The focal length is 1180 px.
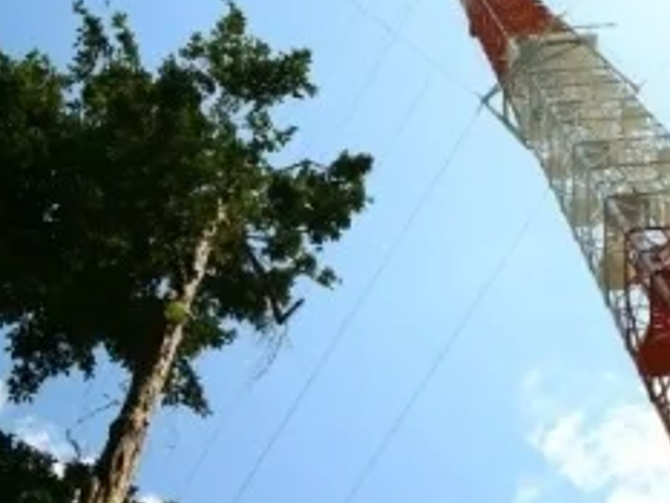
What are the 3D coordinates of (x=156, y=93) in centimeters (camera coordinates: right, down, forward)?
(-219, -194, 1461)

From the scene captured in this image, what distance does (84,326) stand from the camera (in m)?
15.0

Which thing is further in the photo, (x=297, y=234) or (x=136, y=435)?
(x=297, y=234)

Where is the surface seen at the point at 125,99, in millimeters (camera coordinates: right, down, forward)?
(-2513, -1823, 14244)

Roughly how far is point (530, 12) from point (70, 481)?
1147 cm

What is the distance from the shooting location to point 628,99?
710 inches

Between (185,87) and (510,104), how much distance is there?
7.19 metres

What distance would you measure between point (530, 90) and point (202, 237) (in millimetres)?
6983

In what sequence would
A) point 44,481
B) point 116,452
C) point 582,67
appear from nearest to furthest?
point 116,452, point 44,481, point 582,67

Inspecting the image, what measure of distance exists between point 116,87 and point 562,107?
6908 mm

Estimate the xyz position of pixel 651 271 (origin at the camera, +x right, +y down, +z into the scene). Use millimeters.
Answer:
(3923, 250, 14588)

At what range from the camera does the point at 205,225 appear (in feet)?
46.5

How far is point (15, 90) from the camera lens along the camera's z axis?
14.6m

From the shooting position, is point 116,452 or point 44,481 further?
point 44,481

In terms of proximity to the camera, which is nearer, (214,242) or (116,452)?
(116,452)

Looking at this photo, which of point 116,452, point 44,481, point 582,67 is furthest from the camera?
point 582,67

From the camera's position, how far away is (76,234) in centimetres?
1391

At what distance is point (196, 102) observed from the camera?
49.0 ft

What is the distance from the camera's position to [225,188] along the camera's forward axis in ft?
47.0

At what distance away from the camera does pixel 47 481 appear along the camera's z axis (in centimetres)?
1413

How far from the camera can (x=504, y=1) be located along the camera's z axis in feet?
69.6

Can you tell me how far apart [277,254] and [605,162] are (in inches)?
190

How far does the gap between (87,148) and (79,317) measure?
2211 mm
